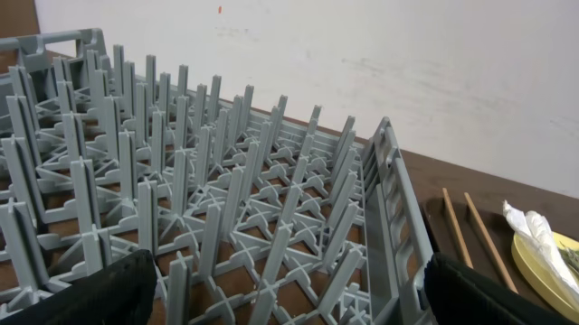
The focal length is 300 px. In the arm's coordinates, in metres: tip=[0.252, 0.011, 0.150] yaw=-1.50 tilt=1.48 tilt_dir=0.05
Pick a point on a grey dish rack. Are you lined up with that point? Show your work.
Grey dish rack: pixel (107, 129)
Spot straight below the gripper: below the picture
Gap right in the picture ≈ -0.184 m
Gap up in the picture ≈ 0.233 m
Picture right, in the arm's axes = (cos(yaw), sin(yaw)) = (cos(-1.50), sin(-1.50)) = (0.071, -0.997)
Picture up, in the arm's axes = (-sin(yaw), cos(yaw)) = (0.997, 0.071)
Move = gap right · picture right + gap up · picture up = -0.184 · (0.071, -0.997) + 0.233 · (0.997, 0.071) = (0.219, 0.200) m
Target = tip + move = (0.252, 0.011) + (0.219, 0.200) = (0.471, 0.211) m
Distance to move = √(0.219² + 0.200²) = 0.297 m
Lined up (within 0.02 m)? 0.297 ≥ 0.02, so no
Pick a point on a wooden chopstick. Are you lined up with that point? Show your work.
Wooden chopstick: pixel (498, 260)
Spot straight below the gripper: below the picture
Gap right in the picture ≈ 0.311 m
Gap up in the picture ≈ 0.189 m
Picture right, in the arm's axes = (cos(yaw), sin(yaw)) = (cos(-1.50), sin(-1.50)) = (0.071, -0.997)
Picture up, in the arm's axes = (-sin(yaw), cos(yaw)) = (0.997, 0.071)
Move = gap right · picture right + gap up · picture up = 0.311 · (0.071, -0.997) + 0.189 · (0.997, 0.071) = (0.211, -0.297) m
Target = tip + move = (0.252, 0.011) + (0.211, -0.297) = (0.463, -0.286) m
Distance to move = √(0.211² + (-0.297)²) = 0.364 m
Lined up (within 0.02 m)? 0.364 ≥ 0.02, so no
